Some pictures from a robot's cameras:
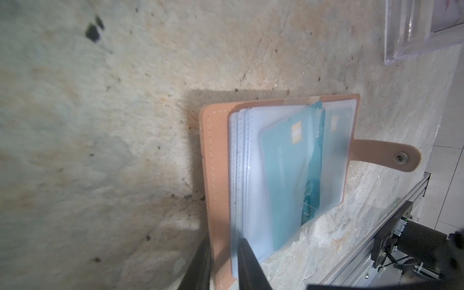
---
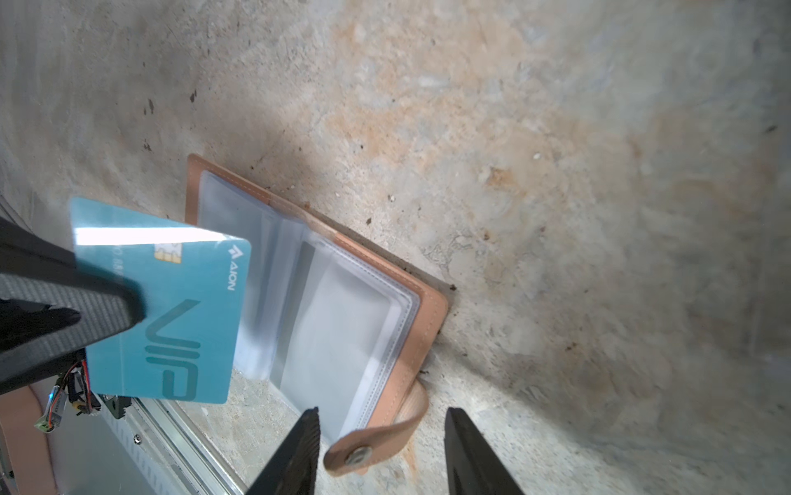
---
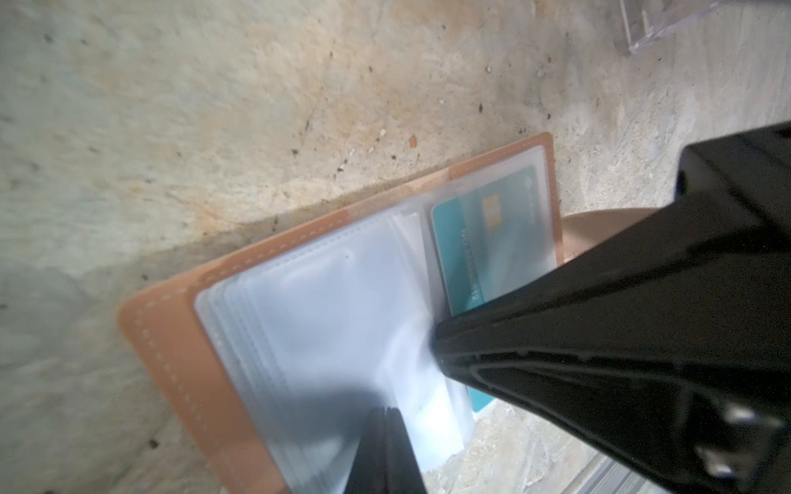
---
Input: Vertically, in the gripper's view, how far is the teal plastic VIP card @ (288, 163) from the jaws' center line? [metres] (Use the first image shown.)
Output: up 0.032 meters
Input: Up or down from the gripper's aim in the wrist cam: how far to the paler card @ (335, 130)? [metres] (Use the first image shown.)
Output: up 0.042 meters
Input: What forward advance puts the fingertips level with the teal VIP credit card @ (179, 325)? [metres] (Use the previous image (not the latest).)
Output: about 0.034 meters
